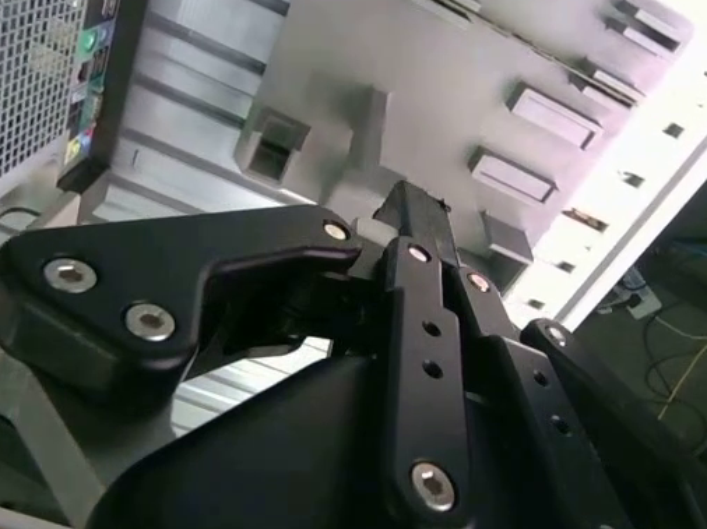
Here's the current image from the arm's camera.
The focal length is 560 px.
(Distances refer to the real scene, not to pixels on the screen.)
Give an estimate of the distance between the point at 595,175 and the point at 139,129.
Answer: 0.309 meters
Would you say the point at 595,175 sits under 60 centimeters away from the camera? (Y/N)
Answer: Y
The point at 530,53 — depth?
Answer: 0.317 meters
